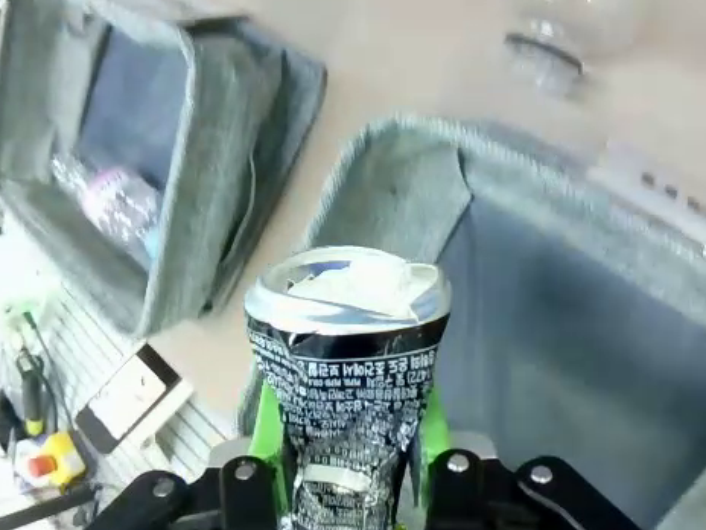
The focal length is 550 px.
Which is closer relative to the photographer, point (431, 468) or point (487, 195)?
point (431, 468)

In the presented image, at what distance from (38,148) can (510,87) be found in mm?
459

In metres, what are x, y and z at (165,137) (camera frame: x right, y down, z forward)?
(-0.158, -0.106, 0.433)

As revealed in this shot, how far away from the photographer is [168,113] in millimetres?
429

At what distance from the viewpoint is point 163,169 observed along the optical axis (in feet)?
1.43

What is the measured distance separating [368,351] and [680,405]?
22.6 centimetres

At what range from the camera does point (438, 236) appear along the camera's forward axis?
31.3 centimetres

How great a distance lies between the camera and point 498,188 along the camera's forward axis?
29.2cm

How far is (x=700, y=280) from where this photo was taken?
24.1cm

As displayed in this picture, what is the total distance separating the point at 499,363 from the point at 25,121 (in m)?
0.48

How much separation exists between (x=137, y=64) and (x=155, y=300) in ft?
0.78

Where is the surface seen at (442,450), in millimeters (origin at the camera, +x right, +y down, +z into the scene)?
(20, 40, 114)

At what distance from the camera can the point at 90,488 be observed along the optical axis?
0.64 metres

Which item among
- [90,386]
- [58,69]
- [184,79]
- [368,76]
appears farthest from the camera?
[90,386]

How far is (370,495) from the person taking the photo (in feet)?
0.41

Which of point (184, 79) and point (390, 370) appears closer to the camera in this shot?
point (390, 370)

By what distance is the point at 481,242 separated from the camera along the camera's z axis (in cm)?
30.4

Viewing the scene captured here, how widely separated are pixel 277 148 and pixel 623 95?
226mm

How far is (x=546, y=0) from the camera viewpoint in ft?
0.73

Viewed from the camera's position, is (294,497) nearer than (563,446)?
Yes

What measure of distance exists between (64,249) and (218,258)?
0.16m

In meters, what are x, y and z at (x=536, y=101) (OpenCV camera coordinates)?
(0.103, -0.091, 0.285)

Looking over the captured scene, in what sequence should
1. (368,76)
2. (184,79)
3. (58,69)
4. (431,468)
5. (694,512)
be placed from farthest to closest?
(58,69), (184,79), (368,76), (694,512), (431,468)
